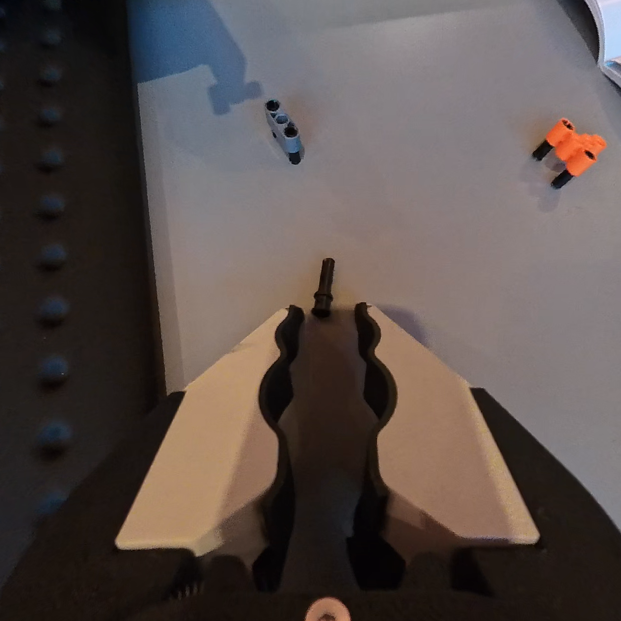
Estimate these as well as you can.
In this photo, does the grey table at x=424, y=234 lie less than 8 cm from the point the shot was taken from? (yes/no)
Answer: no
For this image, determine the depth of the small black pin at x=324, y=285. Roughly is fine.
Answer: 15 cm
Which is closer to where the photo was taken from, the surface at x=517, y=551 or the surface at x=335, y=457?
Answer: the surface at x=517, y=551
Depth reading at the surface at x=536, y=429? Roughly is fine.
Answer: 13 cm
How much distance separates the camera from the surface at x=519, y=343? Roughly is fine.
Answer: 15 cm
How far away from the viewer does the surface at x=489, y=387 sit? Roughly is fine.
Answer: 14 cm
